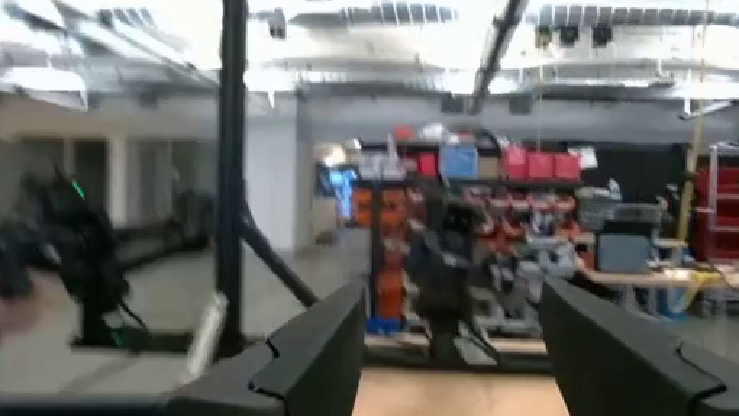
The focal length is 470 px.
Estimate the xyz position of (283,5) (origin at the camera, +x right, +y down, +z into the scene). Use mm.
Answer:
(-716, -1710, 4034)

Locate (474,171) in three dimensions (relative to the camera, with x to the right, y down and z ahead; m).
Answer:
(0.525, -0.180, 2.299)

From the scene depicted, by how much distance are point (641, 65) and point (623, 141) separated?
85.0cm

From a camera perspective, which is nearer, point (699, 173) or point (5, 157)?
point (699, 173)

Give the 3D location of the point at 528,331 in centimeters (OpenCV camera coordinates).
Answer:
(77.3, 59.7, 220.8)

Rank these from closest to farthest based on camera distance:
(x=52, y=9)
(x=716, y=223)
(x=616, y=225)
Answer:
(x=616, y=225) → (x=716, y=223) → (x=52, y=9)

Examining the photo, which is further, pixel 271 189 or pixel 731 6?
pixel 271 189

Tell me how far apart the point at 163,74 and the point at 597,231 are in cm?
446.4

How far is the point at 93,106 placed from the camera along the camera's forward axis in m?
4.923

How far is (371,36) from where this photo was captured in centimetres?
435.8

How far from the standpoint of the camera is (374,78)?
4.850 metres

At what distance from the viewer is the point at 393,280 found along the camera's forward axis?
9.080 feet

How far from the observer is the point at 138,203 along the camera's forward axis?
16.234 ft

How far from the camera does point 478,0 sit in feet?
12.381

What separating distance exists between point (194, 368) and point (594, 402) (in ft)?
2.353

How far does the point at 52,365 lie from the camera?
9.002 ft

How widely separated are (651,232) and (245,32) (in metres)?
2.130

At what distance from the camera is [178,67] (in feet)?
16.194

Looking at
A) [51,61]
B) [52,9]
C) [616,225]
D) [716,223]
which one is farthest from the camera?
[51,61]

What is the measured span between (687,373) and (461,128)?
5.134 metres

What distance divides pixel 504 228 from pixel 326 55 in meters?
3.138

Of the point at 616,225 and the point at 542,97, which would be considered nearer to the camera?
the point at 616,225

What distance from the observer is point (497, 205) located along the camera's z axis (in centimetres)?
227.9
